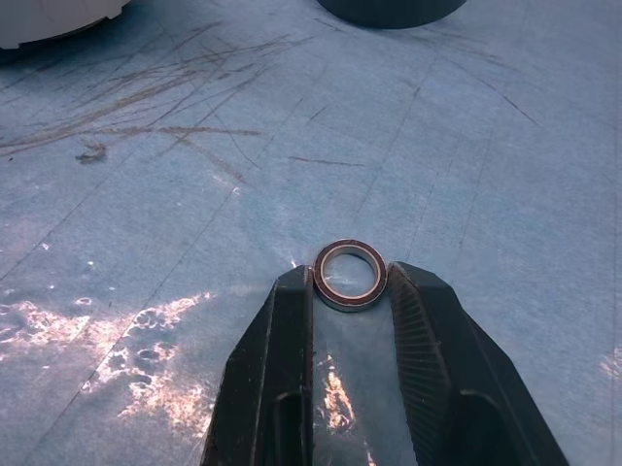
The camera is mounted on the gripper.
<question>Could you estimate how far the point at [443, 263] is from the camera? (in inches) Return JSON.</question>
<answer>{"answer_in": 4.3}</answer>
<question>I'd like the distance from the camera to the point at [126, 350]. (in inches) Return JSON.</question>
<answer>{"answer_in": 3.5}</answer>
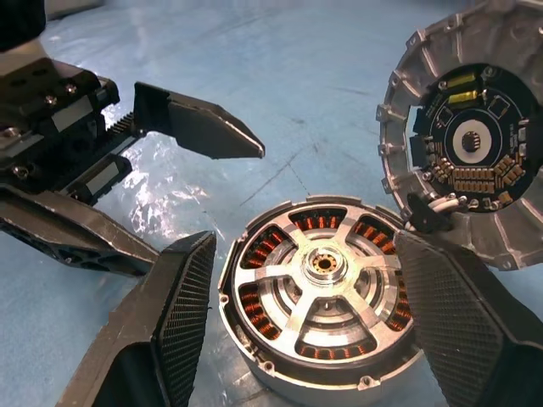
<question>Could you estimate how far the dark circuit board at pixel [477, 142] is from the camera? (in inches) Return JSON.</question>
<answer>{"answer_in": 4.8}</answer>
<question>I'd like the distance from the camera to the point at [467, 106]. (in inches) Return JSON.</question>
<answer>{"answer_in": 4.8}</answer>
